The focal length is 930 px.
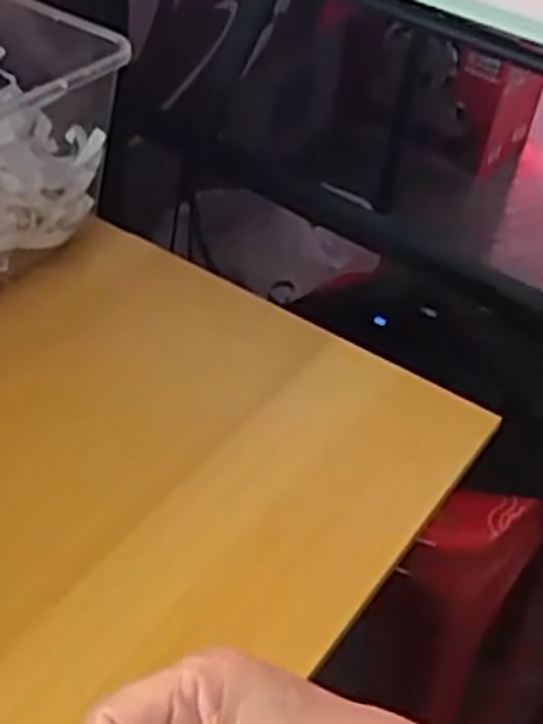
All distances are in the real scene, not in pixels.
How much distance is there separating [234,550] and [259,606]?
0.123 feet

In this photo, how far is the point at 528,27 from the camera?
2.042 feet

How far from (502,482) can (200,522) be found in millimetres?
373

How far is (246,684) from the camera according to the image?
297 millimetres

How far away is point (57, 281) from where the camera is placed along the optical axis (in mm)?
630

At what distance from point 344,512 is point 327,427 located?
5.9cm

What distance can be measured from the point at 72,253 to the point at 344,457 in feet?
0.781

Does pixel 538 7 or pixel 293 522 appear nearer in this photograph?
pixel 293 522

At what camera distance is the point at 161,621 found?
0.487 m

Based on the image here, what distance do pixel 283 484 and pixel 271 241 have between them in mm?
820

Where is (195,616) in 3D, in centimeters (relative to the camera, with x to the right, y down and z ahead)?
(-4.1, 13.6, 49.2)

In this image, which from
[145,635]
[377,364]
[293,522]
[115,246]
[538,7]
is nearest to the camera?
[145,635]

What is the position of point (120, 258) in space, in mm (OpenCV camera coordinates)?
(-106, -72, 654)

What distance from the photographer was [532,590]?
93.9 cm

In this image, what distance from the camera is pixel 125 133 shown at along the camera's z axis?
1.059m

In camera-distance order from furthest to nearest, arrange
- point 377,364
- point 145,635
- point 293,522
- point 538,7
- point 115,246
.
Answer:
point 538,7, point 115,246, point 377,364, point 293,522, point 145,635

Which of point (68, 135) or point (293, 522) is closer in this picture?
point (293, 522)

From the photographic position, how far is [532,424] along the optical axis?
789 millimetres

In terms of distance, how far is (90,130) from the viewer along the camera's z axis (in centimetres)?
63.1

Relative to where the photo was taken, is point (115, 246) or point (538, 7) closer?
point (115, 246)

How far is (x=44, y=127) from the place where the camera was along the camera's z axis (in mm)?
647

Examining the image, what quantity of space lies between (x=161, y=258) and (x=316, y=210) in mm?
267

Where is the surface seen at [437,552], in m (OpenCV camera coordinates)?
(0.115, 0.132, 0.650)
